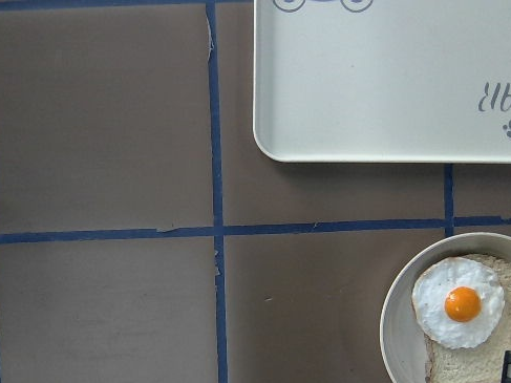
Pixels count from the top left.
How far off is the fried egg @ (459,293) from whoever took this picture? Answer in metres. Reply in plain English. In this image, the depth of the fried egg @ (459,293) is roughly 0.478 m.
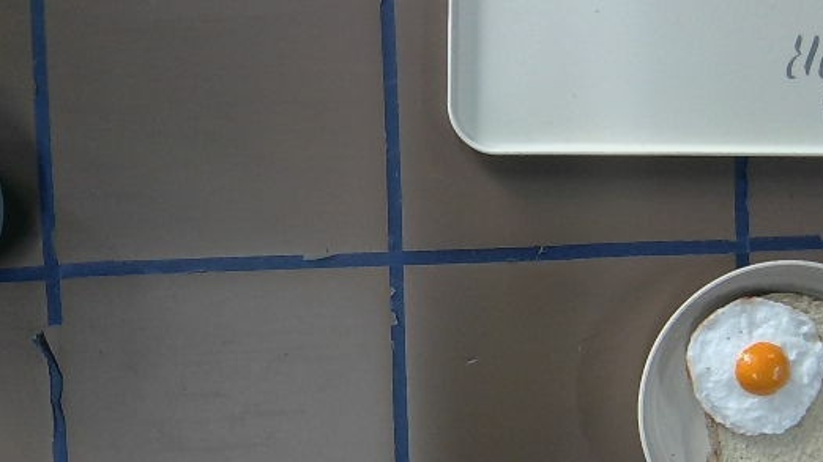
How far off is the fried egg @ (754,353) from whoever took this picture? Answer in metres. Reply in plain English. In this image, the depth of the fried egg @ (754,353) is roughly 0.479 m.
